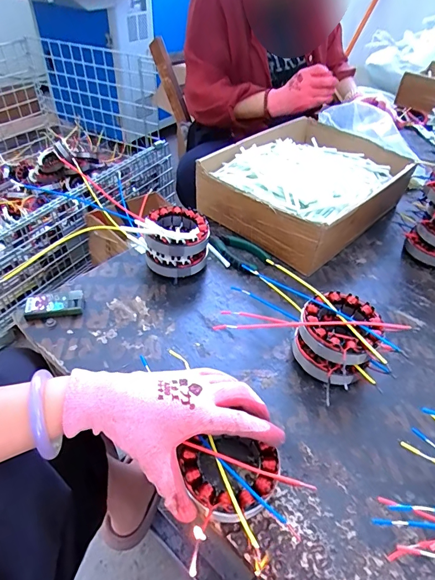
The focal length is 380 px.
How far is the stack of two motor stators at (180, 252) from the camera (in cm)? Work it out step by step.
Edges: (175, 206), (175, 279)
Actual size ≈ 10.3 cm
Size in the image = 279 - 206 = 73 px
Distance from the camera = focal length · actual size / size in the image = 380 · 10.3 / 73 = 53.6 cm
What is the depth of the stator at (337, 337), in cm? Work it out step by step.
Edges: (300, 320), (380, 320)
Actual size ≈ 8.7 cm
Size in the image = 380 - 300 = 80 px
Distance from the camera = focal length · actual size / size in the image = 380 · 8.7 / 80 = 41.3 cm
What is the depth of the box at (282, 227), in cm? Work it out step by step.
Edges: (214, 152), (356, 238)
Actual size ≈ 28.4 cm
Size in the image = √((356 - 214)² + (238 - 152)²) = 166 px
Distance from the camera = focal length · actual size / size in the image = 380 · 28.4 / 166 = 65.0 cm
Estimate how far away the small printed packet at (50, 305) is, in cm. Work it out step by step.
Edges: (24, 308), (84, 301)
Actual size ≈ 7.6 cm
Size in the image = √((84 - 24)² + (308 - 301)²) = 60 px
Distance from the camera = focal length · actual size / size in the image = 380 · 7.6 / 60 = 48.1 cm
